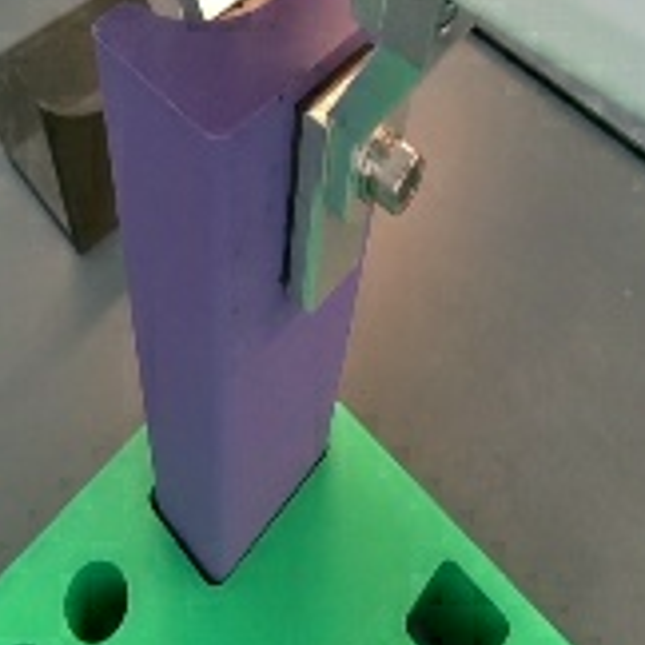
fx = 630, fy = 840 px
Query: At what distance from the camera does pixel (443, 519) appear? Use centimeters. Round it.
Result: 23
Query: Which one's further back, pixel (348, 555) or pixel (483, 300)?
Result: pixel (483, 300)
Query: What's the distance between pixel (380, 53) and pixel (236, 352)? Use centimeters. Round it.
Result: 6
